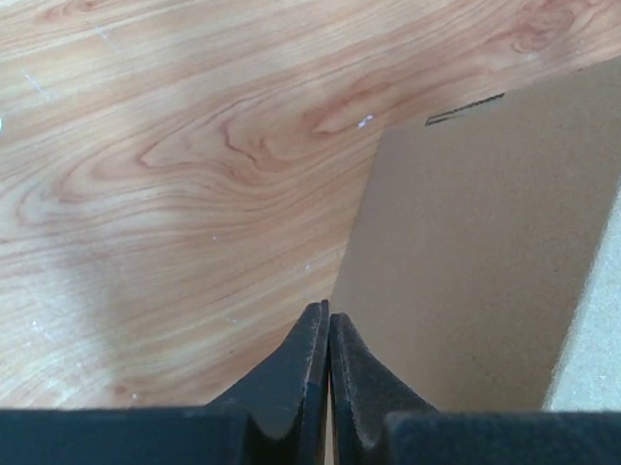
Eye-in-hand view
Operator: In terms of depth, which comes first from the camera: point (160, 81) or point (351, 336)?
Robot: point (351, 336)
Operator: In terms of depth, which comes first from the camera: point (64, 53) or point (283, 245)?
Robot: point (64, 53)
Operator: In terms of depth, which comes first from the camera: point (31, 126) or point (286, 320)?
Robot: point (31, 126)
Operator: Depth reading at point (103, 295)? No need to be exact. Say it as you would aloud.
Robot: ten inches
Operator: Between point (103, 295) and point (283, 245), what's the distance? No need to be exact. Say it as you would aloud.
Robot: three inches
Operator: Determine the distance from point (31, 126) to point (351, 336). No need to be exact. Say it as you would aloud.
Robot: seven inches
